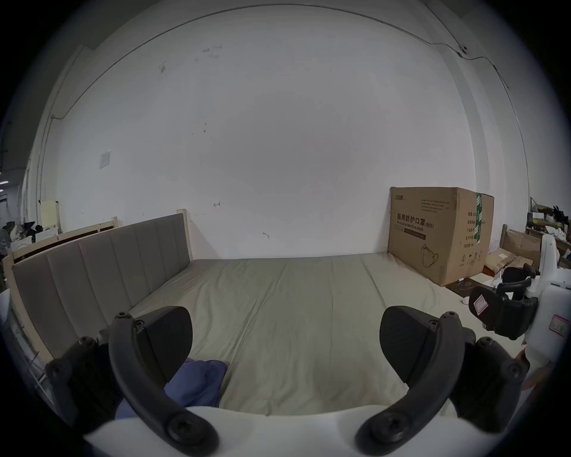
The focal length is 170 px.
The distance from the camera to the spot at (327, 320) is 522 mm.
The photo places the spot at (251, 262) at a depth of 1076 mm.
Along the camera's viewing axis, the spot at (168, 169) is 1037 mm out.
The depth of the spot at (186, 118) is 956 mm.
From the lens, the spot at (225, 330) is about 476 mm away.
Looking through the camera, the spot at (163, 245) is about 809 mm away.
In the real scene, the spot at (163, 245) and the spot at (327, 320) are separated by 924 mm, point to point.
